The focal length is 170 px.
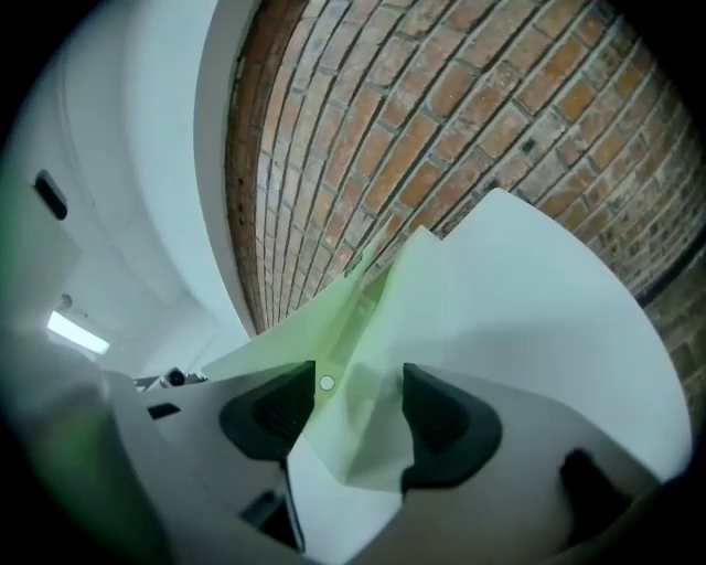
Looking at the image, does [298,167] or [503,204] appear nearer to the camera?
[503,204]

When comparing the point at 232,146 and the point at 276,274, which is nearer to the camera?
the point at 232,146

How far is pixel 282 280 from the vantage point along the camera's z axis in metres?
0.79

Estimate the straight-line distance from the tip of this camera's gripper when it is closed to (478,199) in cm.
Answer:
37.7

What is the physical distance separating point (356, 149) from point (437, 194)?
0.20 metres

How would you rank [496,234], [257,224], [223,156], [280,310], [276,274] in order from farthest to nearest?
1. [280,310]
2. [276,274]
3. [257,224]
4. [223,156]
5. [496,234]

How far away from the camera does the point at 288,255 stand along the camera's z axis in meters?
0.64

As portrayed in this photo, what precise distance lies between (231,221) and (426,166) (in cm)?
81.9

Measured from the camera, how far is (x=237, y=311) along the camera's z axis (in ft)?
3.87

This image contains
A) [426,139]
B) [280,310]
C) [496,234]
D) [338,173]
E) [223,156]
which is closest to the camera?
[496,234]

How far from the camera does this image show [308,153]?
0.35 m

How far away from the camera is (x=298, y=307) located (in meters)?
0.92

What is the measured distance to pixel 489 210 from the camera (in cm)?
20.1

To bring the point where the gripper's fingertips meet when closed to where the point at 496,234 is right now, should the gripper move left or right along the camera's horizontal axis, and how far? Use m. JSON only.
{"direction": "right", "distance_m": 0.184}

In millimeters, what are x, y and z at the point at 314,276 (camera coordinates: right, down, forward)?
(-165, -23, 657)

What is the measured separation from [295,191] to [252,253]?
1.582 ft

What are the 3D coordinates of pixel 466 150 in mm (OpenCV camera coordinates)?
(204, -244, 228)

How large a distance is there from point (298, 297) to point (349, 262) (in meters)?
0.44

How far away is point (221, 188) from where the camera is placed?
0.47 m

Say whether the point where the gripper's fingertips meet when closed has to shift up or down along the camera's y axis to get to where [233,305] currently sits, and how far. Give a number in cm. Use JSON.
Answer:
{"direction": "down", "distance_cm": 11.6}

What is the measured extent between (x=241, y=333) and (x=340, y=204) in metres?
2.30

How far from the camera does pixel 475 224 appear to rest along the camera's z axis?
221 mm

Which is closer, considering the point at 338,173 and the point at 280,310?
the point at 338,173

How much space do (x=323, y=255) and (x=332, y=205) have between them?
0.606ft

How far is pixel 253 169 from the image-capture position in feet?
1.41

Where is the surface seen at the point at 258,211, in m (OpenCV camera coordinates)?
(-0.364, -0.265, 0.545)

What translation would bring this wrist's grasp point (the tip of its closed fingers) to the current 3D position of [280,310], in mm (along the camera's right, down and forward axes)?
(-509, 142, 973)
